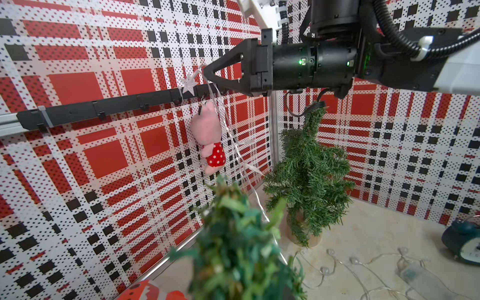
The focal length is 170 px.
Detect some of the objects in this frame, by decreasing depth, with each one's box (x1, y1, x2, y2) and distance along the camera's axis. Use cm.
1. pink plush toy: [190, 101, 226, 176], 47.5 cm
2. small green Christmas tree: [264, 108, 354, 247], 40.4 cm
3. red patterned object: [0, 0, 270, 300], 38.9 cm
4. black hanging rail: [0, 84, 210, 136], 28.3 cm

